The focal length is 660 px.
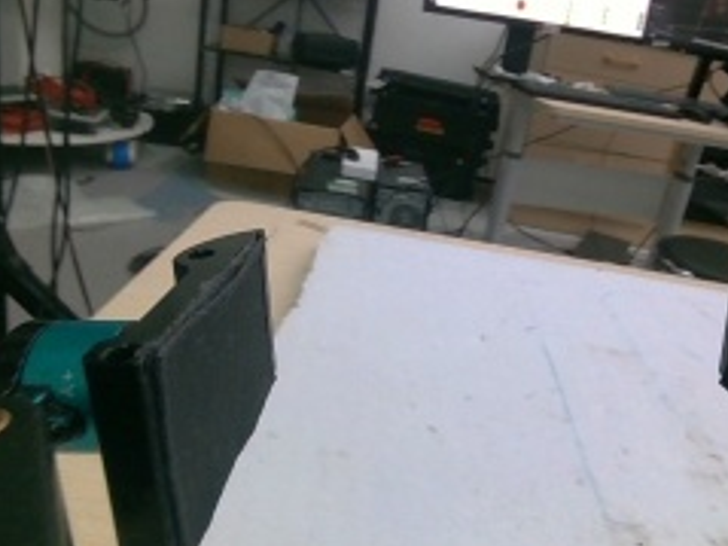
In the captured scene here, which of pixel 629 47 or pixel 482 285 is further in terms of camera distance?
pixel 629 47

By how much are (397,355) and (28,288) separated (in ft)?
3.277

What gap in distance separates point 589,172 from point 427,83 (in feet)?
3.323

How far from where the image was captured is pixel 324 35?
2.913 m

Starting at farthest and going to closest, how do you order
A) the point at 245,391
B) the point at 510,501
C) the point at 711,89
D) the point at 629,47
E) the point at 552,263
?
1. the point at 629,47
2. the point at 711,89
3. the point at 552,263
4. the point at 510,501
5. the point at 245,391

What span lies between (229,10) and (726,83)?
2.198 m

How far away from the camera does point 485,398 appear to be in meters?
0.289

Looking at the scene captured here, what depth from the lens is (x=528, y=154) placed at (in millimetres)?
2573

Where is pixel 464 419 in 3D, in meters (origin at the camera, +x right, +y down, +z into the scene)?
(0.042, 0.060, 0.273)

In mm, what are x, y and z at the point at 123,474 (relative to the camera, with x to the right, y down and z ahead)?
(-25, 21, 72)

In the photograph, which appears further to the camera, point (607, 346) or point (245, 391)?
point (607, 346)

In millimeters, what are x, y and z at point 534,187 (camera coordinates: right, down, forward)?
(524, -261, 1977)

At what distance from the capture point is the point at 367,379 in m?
0.292

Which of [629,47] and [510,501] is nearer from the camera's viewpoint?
[510,501]

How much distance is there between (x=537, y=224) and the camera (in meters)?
2.615

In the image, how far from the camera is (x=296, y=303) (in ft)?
1.152

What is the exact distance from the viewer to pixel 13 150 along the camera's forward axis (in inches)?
89.74

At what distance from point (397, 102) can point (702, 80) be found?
49.55 inches

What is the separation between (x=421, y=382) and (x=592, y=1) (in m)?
1.650

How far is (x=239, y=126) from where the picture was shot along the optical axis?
2.448 m

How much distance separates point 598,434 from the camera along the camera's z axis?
0.897ft

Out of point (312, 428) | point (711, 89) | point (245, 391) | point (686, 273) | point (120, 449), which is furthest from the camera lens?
point (711, 89)

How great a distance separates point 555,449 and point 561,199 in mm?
1842
